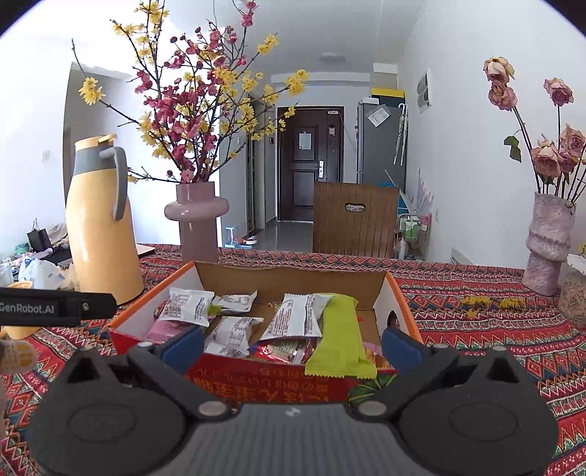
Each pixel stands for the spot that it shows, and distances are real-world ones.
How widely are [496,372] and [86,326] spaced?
19.74 inches

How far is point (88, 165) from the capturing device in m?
0.349

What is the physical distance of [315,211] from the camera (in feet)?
4.062

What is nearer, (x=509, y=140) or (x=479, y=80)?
(x=509, y=140)

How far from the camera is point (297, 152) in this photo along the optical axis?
14.978ft

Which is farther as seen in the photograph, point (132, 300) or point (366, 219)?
point (366, 219)

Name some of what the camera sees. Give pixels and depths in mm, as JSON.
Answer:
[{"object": "cloth", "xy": [476, 330], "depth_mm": 358}, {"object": "box", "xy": [256, 381], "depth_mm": 226}, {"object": "chair", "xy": [355, 219], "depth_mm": 1201}, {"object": "green pack", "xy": [339, 335], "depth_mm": 233}, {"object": "vase", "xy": [196, 219], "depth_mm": 549}]

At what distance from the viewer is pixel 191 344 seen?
0.110 metres

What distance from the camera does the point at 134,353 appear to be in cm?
7.6

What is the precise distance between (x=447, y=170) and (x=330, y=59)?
284.2cm

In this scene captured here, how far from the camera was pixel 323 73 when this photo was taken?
3.580 meters

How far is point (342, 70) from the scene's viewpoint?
3.438m

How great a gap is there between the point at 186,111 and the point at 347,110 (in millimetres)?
4386

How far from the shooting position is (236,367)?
0.729 ft

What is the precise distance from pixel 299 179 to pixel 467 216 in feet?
12.465

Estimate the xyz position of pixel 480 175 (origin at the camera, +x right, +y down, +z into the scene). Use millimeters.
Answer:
(916, -435, 1053)

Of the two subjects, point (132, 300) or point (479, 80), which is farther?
point (479, 80)

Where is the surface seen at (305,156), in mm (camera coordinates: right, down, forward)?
(204, -1911, 4572)
